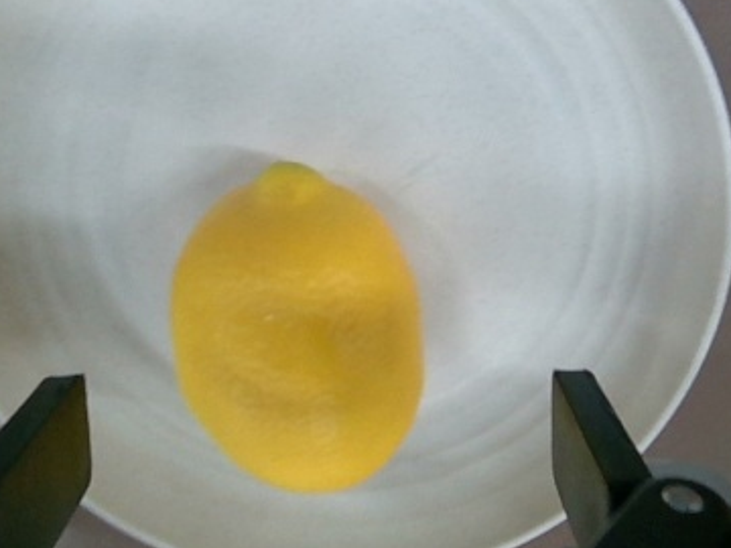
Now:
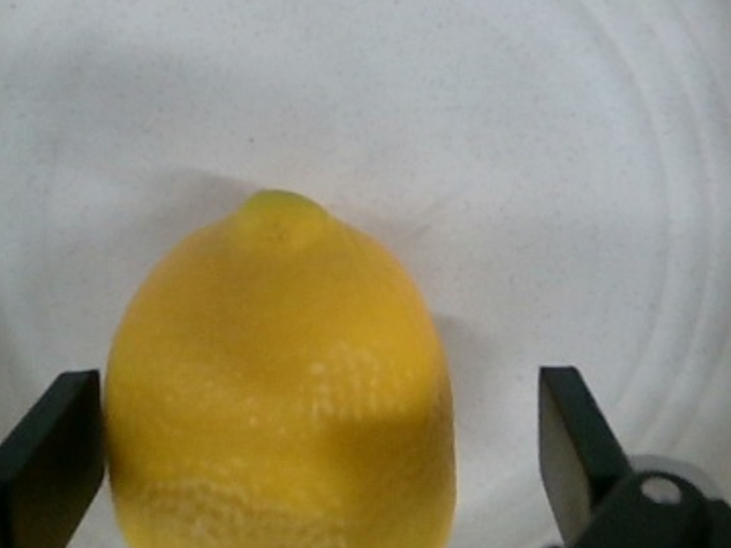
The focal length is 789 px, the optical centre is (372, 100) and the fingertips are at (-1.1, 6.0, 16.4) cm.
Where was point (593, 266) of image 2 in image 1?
[538, 216]
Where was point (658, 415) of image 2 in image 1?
[590, 329]
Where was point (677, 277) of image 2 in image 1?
[603, 223]
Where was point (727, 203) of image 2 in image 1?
[640, 167]
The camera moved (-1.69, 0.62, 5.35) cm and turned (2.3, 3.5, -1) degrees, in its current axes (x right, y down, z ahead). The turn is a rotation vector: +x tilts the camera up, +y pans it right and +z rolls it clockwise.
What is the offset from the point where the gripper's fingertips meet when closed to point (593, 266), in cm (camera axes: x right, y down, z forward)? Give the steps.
In image 1: (538, 216)
Lens distortion: small
Corrected for the turn = (538, 216) rotated by (-2.3, -3.5, 1) degrees = (487, 250)
Parallax in x = 487 - 593 = -106 px
Pixels from centre = 487 - 372 = 115 px
Depth = (focal length · move right - pixels from centre · move ahead) / parallax = (789 · (-1.69) - 115 · 5.35) / (-106) = (-1333.41 - 615.25) / (-106) = -1948.66 / (-106) = 18.4 cm
Right of the camera = (x - centre x) · depth / focal length = (593 - 372) · 18.4 / 789 = 5.2 cm
Down from the camera = (y - centre y) · depth / focal length = (266 - 100) · 18.4 / 789 = 3.9 cm
From the fingertips = (right, down, depth) - fingertips = (5.2, 3.9, 18.4) - (-1.1, 6.0, 16.4) = (6.3, -2.1, 2.0) cm
Between the fingers? no
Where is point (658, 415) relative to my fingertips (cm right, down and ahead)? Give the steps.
In image 1: (590, 329)
Lens distortion: small
Corrected for the turn = (590, 329) rotated by (-2.3, -3.5, 1) degrees = (537, 363)
Parallax in x = 537 - 658 = -121 px
Pixels from centre = 537 - 372 = 165 px
Depth = (focal length · move right - pixels from centre · move ahead) / parallax = (789 · (-1.69) - 165 · 5.35) / (-121) = (-1333.41 - 882.75) / (-121) = -2216.16 / (-121) = 18.3 cm
Right of the camera = (x - centre x) · depth / focal length = (658 - 372) · 18.3 / 789 = 6.6 cm
Down from the camera = (y - centre y) · depth / focal length = (415 - 100) · 18.3 / 789 = 7.3 cm
From the fingertips = (right, down, depth) - fingertips = (6.6, 7.3, 18.3) - (-1.1, 6.0, 16.4) = (7.7, 1.3, 1.9) cm
Between the fingers? no
